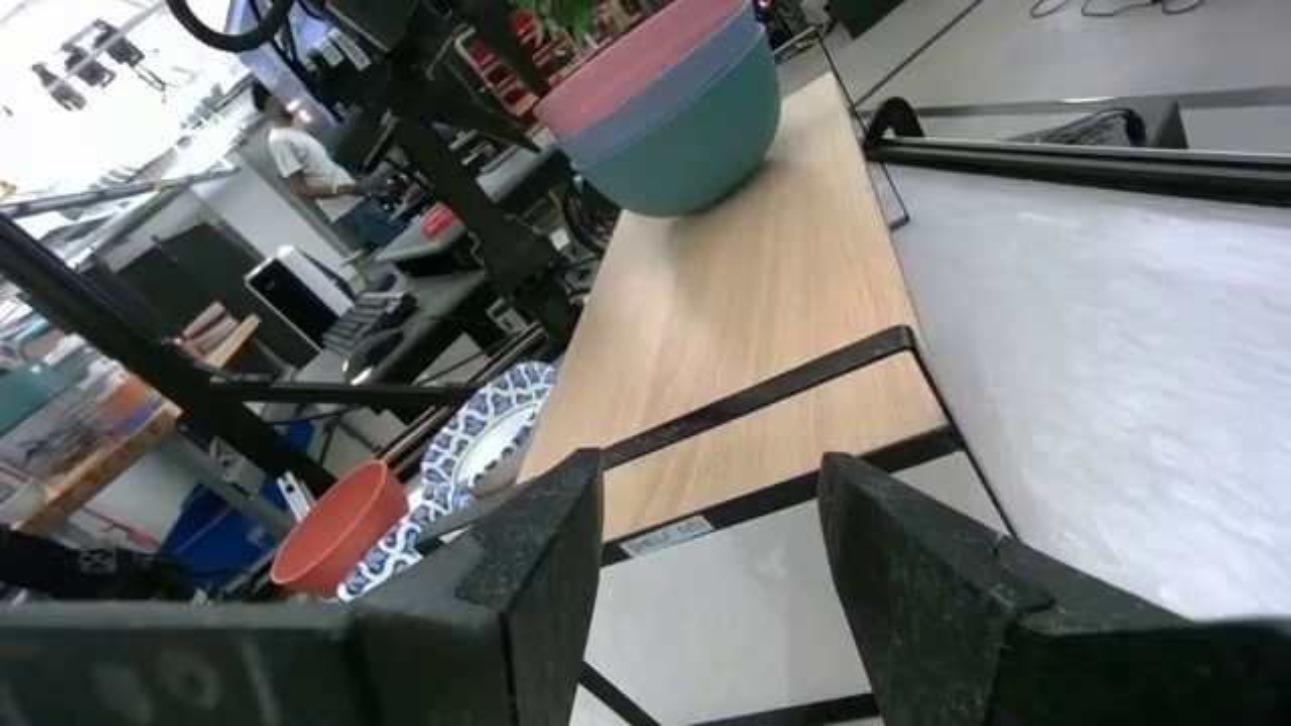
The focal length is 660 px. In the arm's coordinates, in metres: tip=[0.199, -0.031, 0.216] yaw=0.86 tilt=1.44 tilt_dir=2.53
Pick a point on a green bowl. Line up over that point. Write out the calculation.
Green bowl: at (694, 122)
Spot straight below the gripper: below the picture
Offset right in the picture ~ 0.009 m
Offset up in the picture ~ 0.374 m
Picture right, in the arm's axes = (cos(yaw), sin(yaw)) = (cos(0.86), sin(0.86)) = (0.652, 0.758)
Picture up, in the arm's axes = (-sin(yaw), cos(yaw)) = (-0.758, 0.652)
Move = offset right * picture right + offset up * picture up = 0.009 * (0.652, 0.758) + 0.374 * (-0.758, 0.652) = (-0.278, 0.251) m
Goal = tip + move = (0.199, -0.031) + (-0.278, 0.251) = (-0.079, 0.220) m
Distance to move = sqrt((-0.278)**2 + 0.251**2) = 0.375 m
Lined up already (within 0.02 m)? 0.375 >= 0.02, so no
